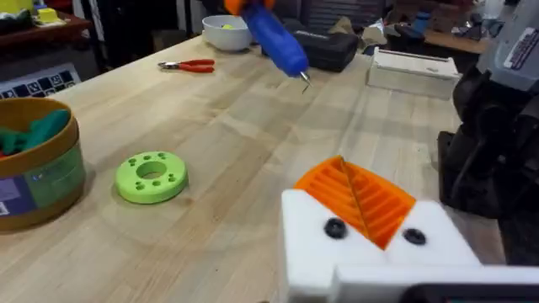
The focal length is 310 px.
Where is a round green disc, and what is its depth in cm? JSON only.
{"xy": [152, 172], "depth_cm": 41.9}
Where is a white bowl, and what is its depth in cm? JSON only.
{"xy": [231, 40], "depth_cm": 81.0}
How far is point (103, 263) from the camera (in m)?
0.310
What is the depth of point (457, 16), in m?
1.807
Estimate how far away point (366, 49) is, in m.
1.434
